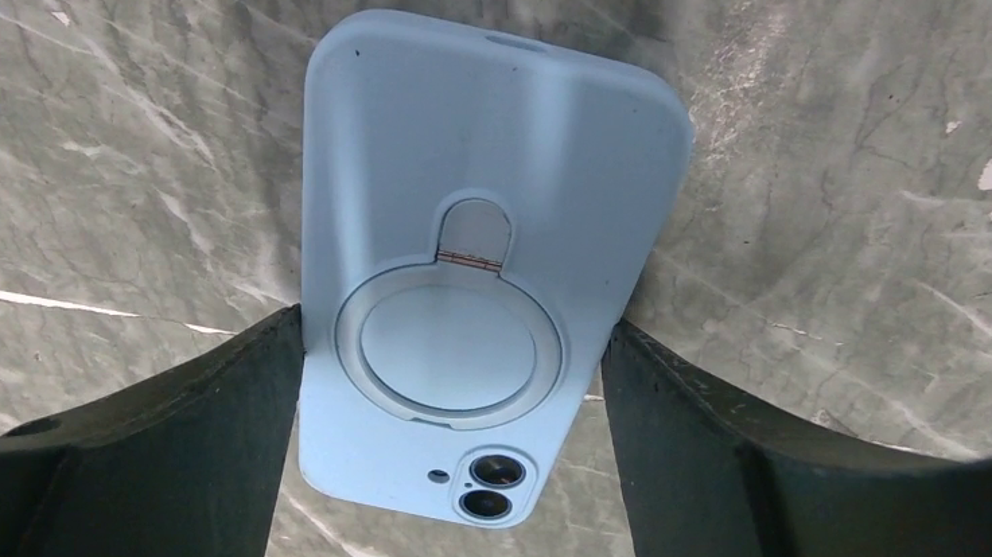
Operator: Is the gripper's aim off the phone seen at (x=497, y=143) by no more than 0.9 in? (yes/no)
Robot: No
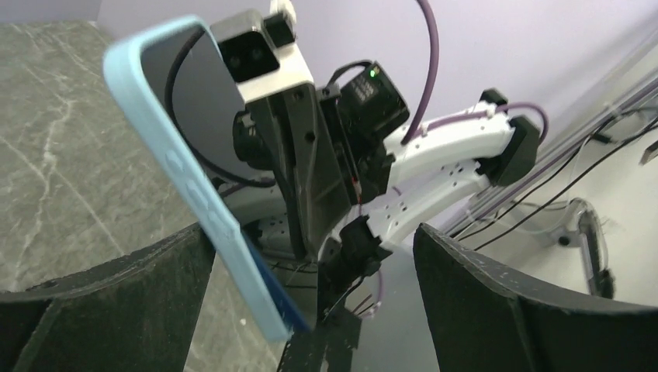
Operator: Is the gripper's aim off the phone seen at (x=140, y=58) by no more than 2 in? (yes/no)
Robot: No
